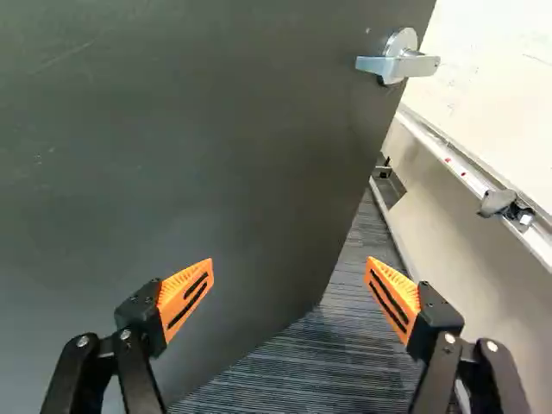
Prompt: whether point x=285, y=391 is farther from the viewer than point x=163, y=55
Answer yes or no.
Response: Yes

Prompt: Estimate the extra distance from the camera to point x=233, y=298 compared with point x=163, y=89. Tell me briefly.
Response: Roughly 30.8 cm farther from the camera.

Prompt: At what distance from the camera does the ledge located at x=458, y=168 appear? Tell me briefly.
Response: Around 76.4 cm.

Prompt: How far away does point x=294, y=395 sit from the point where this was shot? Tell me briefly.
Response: Estimated at 75.6 cm.

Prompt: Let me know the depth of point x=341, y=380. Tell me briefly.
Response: 79.9 cm.

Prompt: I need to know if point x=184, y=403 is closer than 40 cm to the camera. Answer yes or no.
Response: No

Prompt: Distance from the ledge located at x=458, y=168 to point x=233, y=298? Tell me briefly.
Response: They're about 90.6 cm apart.

